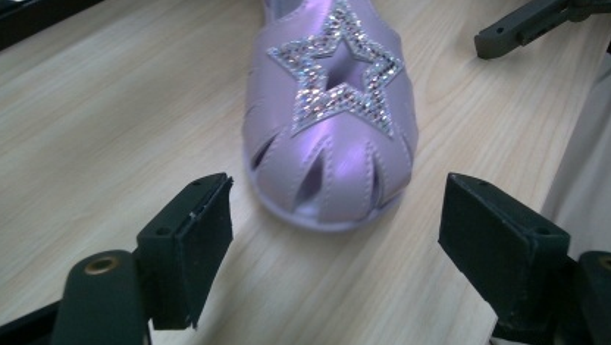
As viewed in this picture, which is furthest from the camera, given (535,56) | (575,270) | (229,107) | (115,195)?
(535,56)

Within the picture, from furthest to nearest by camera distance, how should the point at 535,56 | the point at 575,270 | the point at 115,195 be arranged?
the point at 535,56, the point at 115,195, the point at 575,270

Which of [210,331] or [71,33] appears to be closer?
[210,331]

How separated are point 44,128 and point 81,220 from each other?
1.84 inches

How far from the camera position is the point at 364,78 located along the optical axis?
0.351 feet

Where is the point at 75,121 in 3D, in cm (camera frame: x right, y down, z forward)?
(-9.9, -2.2, 13.7)

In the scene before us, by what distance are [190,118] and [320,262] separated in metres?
0.086

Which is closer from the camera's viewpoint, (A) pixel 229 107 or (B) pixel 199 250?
(B) pixel 199 250

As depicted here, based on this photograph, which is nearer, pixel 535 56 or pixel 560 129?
pixel 560 129

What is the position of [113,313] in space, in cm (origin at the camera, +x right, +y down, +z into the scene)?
(-3.2, 2.3, 5.2)

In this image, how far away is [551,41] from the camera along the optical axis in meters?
0.201

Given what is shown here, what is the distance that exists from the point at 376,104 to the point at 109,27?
146 mm

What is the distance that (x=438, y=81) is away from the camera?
0.173m

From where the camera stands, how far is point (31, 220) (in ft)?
0.384

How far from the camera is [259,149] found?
92 mm

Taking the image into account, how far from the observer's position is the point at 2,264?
11.0 centimetres

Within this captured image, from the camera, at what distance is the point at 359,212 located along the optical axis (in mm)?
104

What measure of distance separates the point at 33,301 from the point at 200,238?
0.079 metres

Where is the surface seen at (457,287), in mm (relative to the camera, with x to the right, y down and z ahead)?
(60, 45, 124)

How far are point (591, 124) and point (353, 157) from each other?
0.628ft

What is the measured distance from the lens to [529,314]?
0.219 feet

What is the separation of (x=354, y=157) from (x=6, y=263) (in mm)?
125

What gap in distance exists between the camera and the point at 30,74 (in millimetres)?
143
